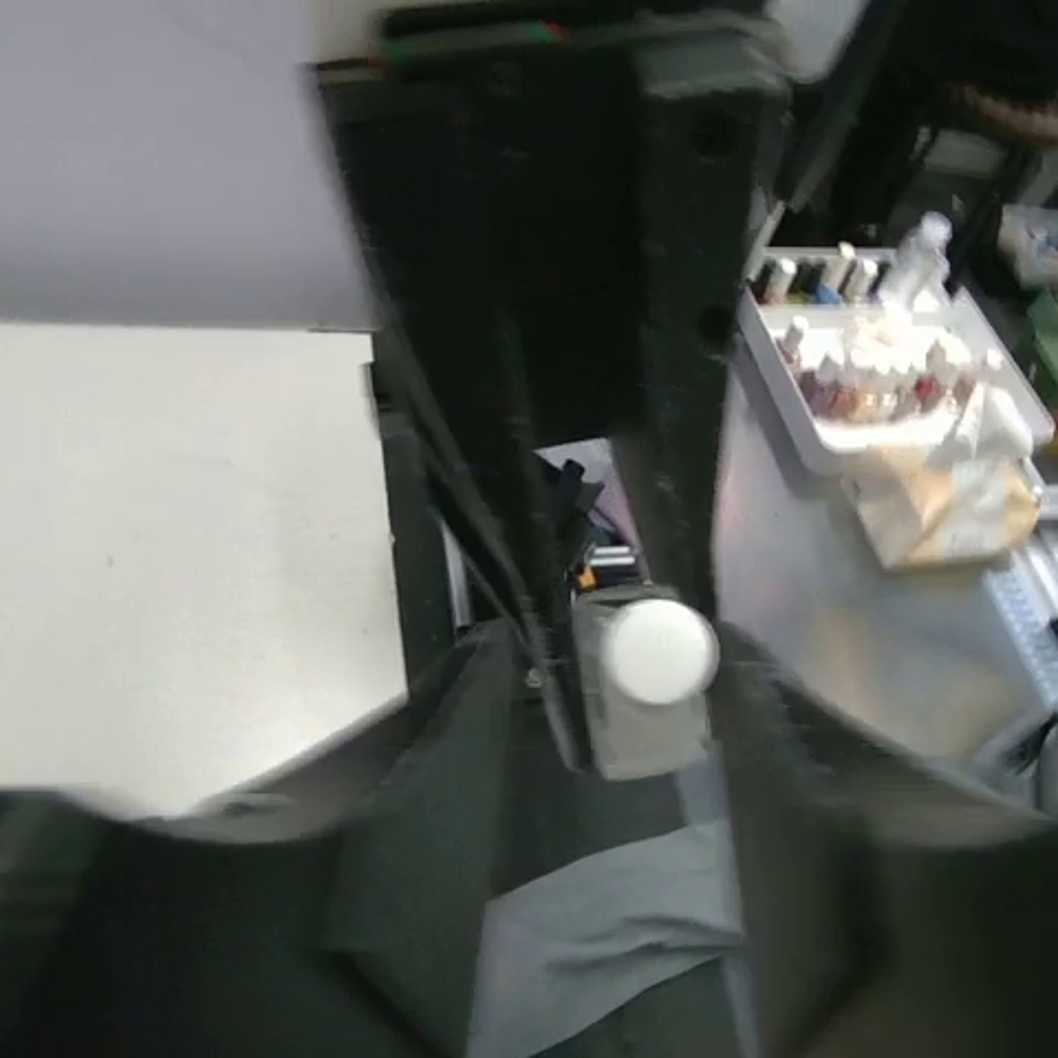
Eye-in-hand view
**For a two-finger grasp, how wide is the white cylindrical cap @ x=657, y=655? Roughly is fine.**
2 cm

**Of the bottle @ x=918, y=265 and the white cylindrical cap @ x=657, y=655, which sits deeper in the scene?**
the bottle

